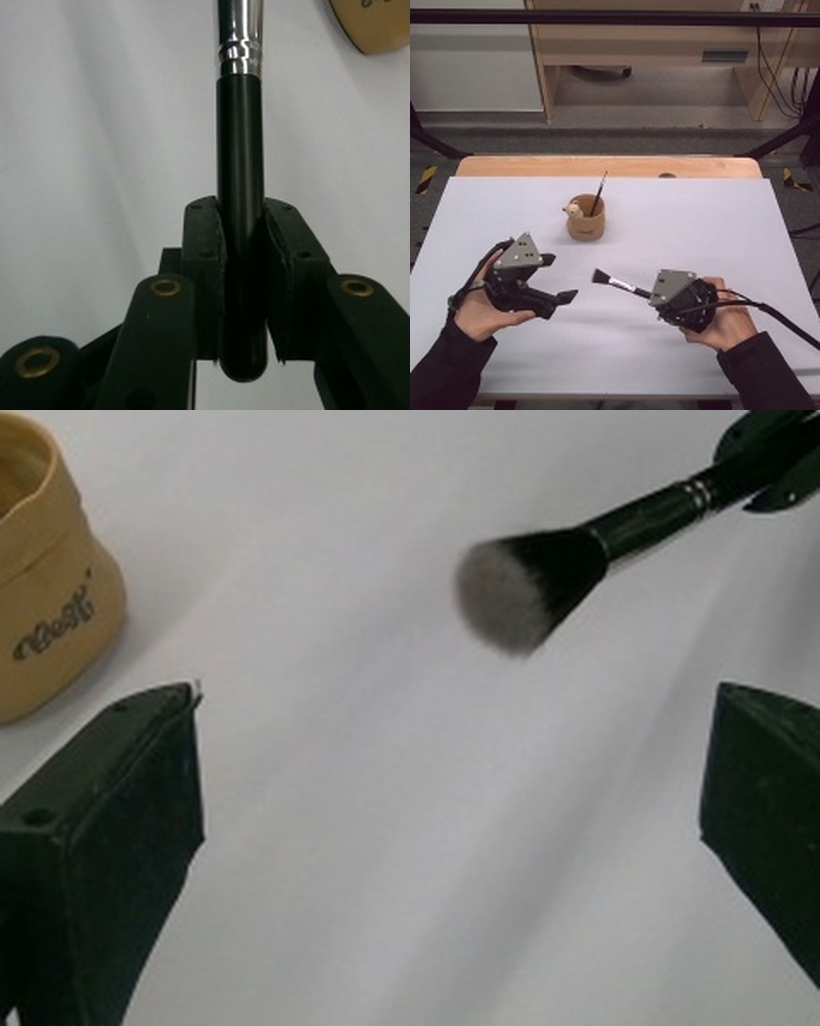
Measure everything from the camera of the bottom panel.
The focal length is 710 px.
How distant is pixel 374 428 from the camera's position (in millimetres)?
352

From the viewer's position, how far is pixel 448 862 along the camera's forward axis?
9.05 inches

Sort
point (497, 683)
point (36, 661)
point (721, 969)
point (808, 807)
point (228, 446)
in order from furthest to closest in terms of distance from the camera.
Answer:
point (228, 446) → point (497, 683) → point (36, 661) → point (721, 969) → point (808, 807)

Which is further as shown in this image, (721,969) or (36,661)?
(36,661)

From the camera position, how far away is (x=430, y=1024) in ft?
0.670

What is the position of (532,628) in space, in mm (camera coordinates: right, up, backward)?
(24, 18, -139)

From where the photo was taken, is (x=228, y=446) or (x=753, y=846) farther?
(x=228, y=446)

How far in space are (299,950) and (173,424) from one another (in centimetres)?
27.4

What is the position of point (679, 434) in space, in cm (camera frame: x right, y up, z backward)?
(13.5, 14.3, -35.3)

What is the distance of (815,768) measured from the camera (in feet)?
0.256

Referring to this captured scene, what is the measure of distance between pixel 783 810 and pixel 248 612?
0.234 meters

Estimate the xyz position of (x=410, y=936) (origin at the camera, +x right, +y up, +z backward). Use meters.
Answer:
(0.000, -0.066, -0.217)

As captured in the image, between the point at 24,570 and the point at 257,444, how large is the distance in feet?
0.537

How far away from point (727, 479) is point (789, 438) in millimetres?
29

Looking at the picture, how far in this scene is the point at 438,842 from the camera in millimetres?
233

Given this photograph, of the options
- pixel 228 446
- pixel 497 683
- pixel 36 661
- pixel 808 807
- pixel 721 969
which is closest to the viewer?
pixel 808 807

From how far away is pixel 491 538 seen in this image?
0.311 m

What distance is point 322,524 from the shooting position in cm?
31.3

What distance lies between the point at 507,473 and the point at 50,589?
0.694 feet

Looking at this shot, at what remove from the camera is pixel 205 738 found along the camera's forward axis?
25.2cm

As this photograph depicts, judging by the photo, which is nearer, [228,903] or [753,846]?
[753,846]

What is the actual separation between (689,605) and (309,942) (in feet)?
0.655

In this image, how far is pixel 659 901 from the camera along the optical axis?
0.741 feet
